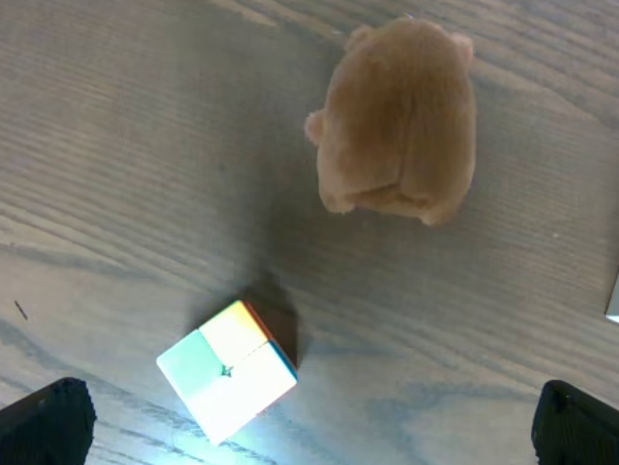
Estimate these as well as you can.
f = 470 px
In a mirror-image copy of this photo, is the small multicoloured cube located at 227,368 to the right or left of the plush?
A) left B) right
B
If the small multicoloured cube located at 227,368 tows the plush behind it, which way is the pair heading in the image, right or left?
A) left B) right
A
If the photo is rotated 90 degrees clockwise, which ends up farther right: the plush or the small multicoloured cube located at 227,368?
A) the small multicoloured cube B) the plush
B
